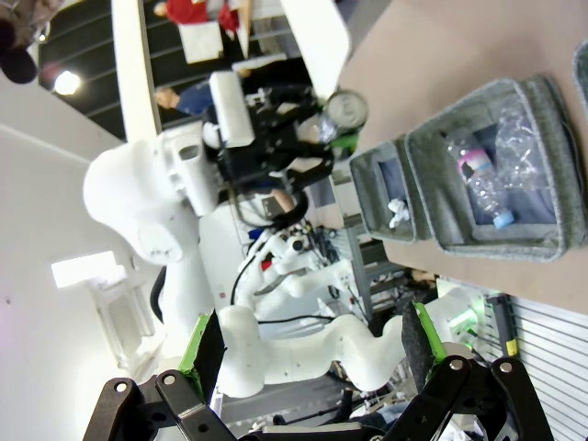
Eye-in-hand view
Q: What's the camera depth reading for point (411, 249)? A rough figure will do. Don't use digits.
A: Eighty-five centimetres
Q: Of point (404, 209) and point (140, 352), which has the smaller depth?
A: Point (404, 209)
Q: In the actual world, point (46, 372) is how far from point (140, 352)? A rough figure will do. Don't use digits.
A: One hundred forty-two centimetres
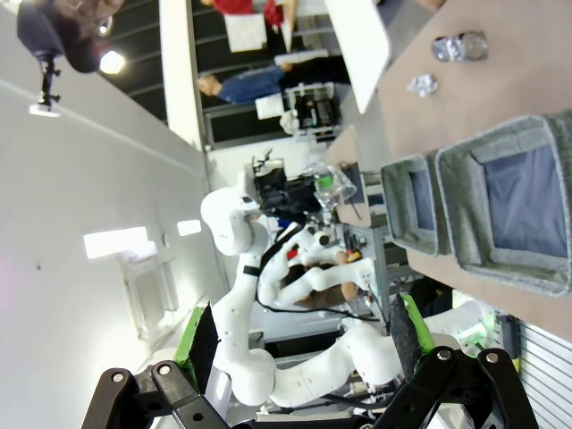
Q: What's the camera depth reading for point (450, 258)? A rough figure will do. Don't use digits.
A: Seventy-one centimetres
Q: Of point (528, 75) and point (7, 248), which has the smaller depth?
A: Point (528, 75)
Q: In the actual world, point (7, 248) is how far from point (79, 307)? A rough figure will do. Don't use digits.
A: Seventy-one centimetres
